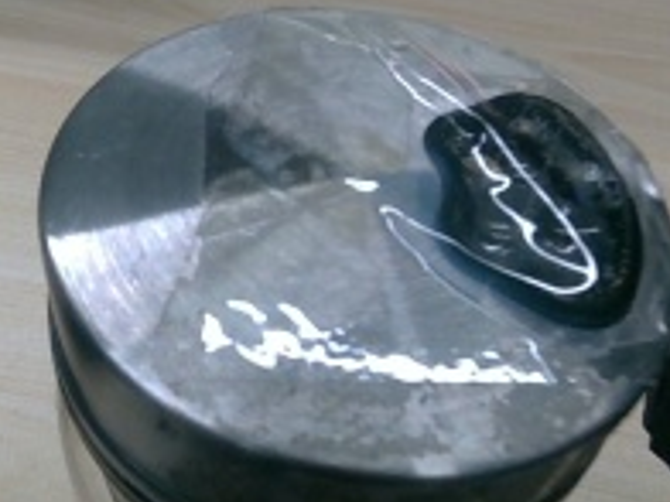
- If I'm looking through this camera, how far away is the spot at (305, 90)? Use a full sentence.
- Judging by eye, the spot at (305, 90) is 7.0 centimetres from the camera.
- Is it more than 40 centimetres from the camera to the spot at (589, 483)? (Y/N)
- N
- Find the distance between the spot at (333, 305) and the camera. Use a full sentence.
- The z-distance from the camera to the spot at (333, 305) is 5.4 centimetres.
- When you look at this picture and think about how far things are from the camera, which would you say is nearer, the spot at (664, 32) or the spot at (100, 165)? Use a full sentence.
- Checking the spot at (664, 32) against the spot at (100, 165), the one with less depth is the spot at (100, 165).
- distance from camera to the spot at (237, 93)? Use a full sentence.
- The camera sees the spot at (237, 93) at a depth of 6.8 centimetres.
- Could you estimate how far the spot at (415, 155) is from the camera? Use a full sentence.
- The distance from the camera to the spot at (415, 155) is 6.6 centimetres.
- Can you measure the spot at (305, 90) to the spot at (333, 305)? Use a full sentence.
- The actual distance between the spot at (305, 90) and the spot at (333, 305) is close to 2.5 centimetres.
